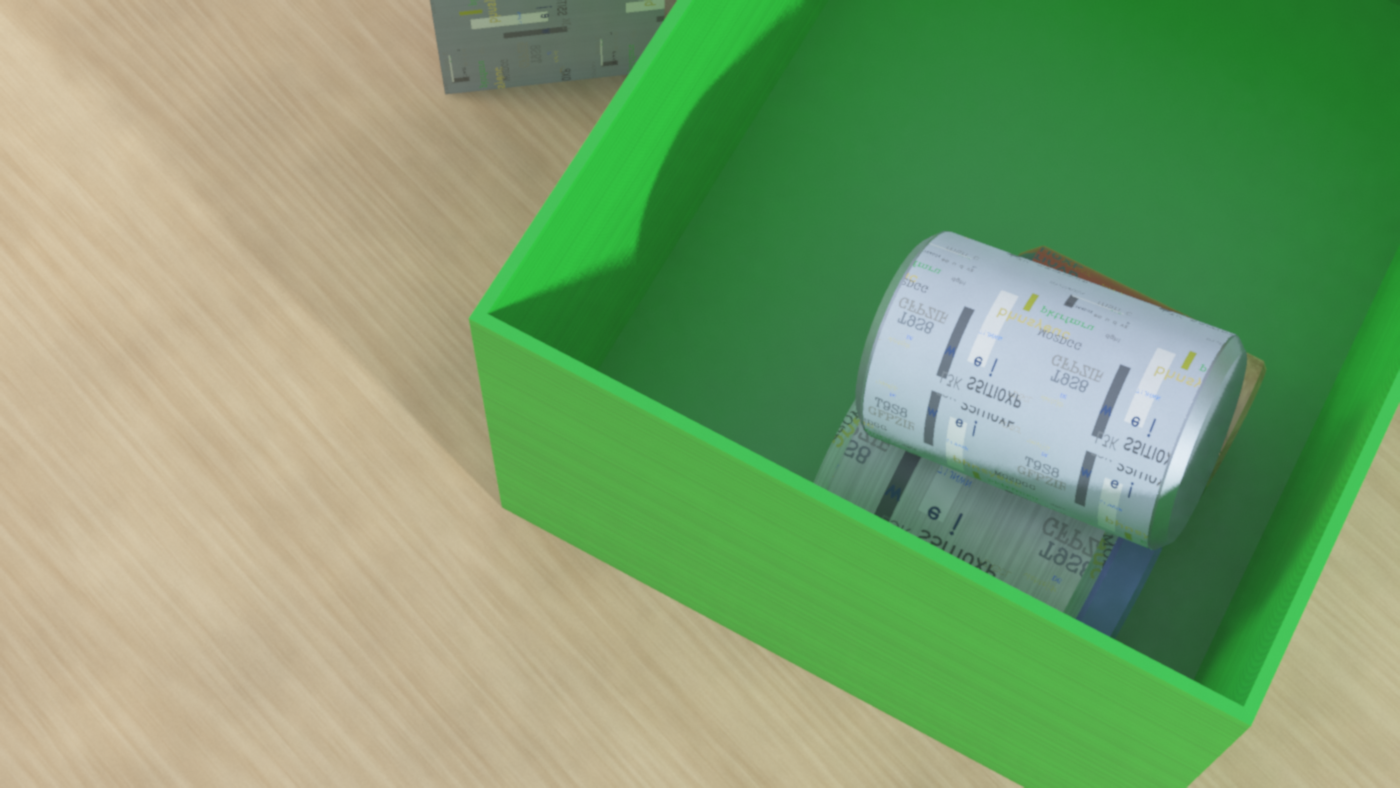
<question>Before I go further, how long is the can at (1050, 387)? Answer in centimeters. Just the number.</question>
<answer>12.1</answer>
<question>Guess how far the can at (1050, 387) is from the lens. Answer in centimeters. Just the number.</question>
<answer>67.9</answer>
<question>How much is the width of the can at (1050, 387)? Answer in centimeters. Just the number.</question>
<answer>7.2</answer>
